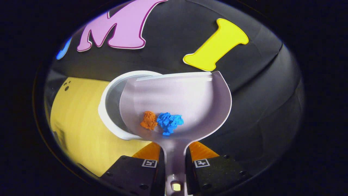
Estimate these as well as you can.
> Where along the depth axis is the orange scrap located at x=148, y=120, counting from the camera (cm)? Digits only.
15.0
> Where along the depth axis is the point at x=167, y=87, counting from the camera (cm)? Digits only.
17.2
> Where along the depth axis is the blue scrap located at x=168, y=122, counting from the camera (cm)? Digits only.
14.7
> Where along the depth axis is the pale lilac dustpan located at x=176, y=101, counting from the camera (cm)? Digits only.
16.5
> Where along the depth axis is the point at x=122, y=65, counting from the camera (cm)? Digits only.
28.5
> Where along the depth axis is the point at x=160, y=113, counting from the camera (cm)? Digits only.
15.7
